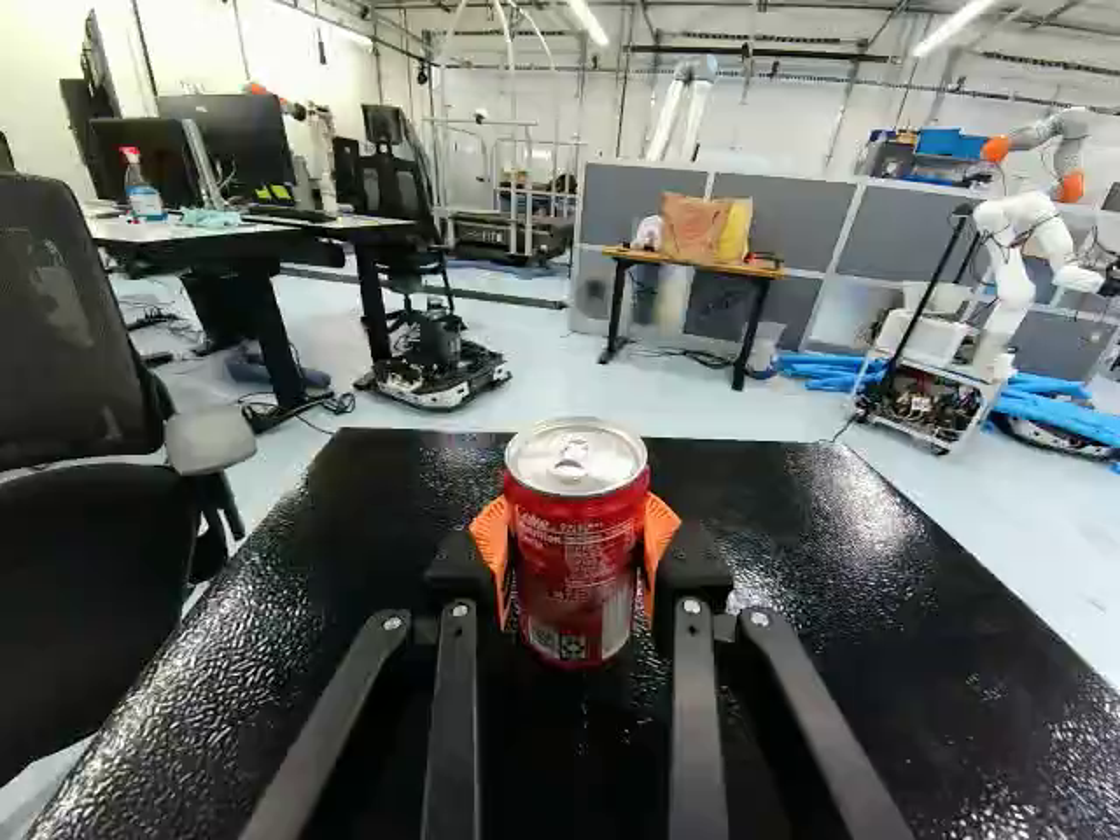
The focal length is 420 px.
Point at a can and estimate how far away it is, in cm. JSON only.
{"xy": [578, 471], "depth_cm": 15.6}
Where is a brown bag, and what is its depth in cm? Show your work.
Pixel: (693, 223)
Endpoints: (664, 225), (721, 232)
Size in the image = sqrt((721 - 664)^2 + (232 - 225)^2) = 57 px
True size: about 29.4 cm
Distance = focal length * true size / size in the image = 420 * 29.4 / 57 = 216.6 cm
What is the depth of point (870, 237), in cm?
250.1
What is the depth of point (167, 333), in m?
2.658
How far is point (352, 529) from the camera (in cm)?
25.1
